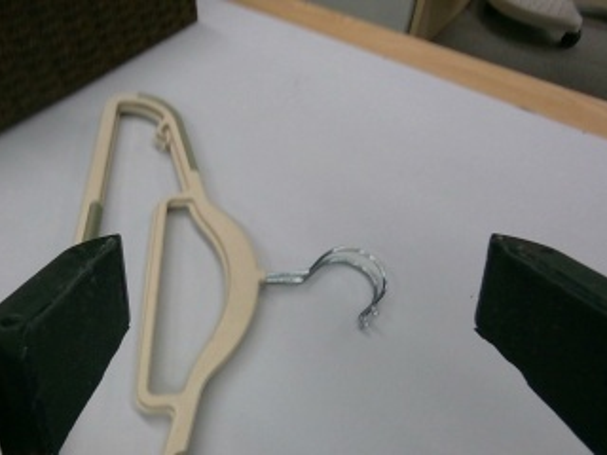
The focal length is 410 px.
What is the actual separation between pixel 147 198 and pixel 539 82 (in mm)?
429

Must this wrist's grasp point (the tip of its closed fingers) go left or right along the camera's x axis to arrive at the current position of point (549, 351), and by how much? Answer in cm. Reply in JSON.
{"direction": "right", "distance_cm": 4.8}

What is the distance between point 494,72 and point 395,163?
0.215 m

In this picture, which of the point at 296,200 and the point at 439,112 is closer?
the point at 296,200

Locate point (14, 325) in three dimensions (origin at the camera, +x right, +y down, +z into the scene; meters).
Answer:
(-0.044, 0.015, 0.059)

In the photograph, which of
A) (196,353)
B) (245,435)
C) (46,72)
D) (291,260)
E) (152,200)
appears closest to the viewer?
(245,435)

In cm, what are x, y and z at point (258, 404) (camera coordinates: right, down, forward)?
(-2.5, 10.0, 23.0)

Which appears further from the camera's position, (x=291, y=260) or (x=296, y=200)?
(x=296, y=200)

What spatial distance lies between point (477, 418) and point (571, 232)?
0.164 meters

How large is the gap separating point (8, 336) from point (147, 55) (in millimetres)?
463

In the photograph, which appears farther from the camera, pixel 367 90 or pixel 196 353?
pixel 367 90

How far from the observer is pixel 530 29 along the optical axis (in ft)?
5.662

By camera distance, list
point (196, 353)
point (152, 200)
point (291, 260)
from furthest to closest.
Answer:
1. point (152, 200)
2. point (291, 260)
3. point (196, 353)

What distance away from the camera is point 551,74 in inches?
60.28

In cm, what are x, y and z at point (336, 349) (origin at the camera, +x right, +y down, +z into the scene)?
(1.9, 7.4, 25.2)

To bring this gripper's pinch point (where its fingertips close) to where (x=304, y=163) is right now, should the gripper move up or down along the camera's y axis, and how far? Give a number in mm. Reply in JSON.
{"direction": "up", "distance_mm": 60}

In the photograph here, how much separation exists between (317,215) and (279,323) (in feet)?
0.305

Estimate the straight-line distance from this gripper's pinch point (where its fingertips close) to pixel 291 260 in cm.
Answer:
17.8

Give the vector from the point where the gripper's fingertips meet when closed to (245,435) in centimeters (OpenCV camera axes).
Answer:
(-3.0, 10.6, 10.7)

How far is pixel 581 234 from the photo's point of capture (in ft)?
1.037

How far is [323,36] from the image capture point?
481mm

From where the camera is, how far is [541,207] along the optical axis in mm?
330

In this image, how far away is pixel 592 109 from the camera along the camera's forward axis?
1.449ft

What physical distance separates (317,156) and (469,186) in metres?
0.124

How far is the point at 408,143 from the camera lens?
371mm

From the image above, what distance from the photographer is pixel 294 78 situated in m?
0.428

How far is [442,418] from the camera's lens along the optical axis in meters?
0.232
